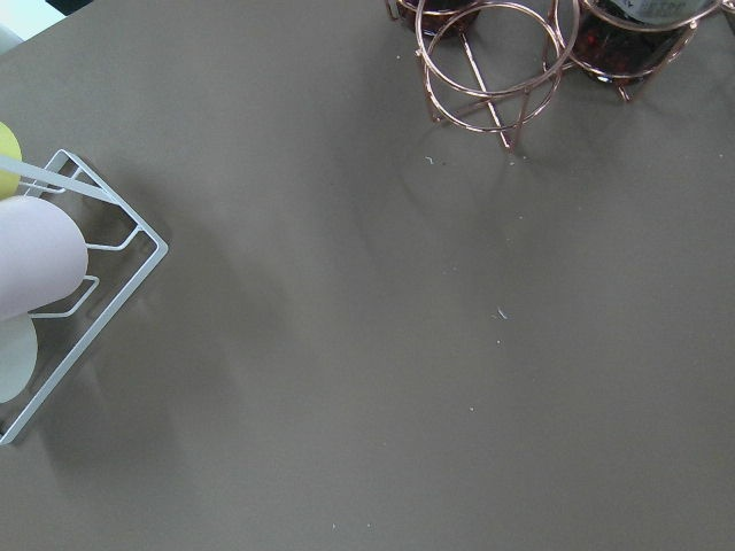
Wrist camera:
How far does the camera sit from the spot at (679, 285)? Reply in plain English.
The spot at (679, 285) sits 15 inches from the camera.
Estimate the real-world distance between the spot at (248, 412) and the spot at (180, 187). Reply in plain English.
Measured in 3D, the distance from the spot at (248, 412) to the spot at (180, 187) is 8 inches.
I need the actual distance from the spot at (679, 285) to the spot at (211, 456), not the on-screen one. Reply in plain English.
Between the spot at (679, 285) and the spot at (211, 456), the distance is 15 inches.
